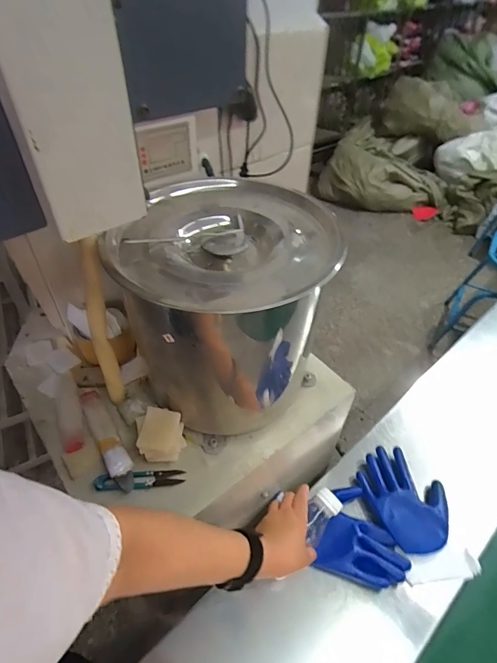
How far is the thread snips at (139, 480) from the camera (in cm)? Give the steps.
Opposite edges: (92, 485), (184, 478)
Physical size ≈ 11.5 cm
Size in the image = √((184 − 92)² + (485 − 478)²) = 92 px
Focal length ≈ 390 px
Distance = focal length × physical size ÷ size in the image = 390 × 11.5 ÷ 92 = 48.8 cm
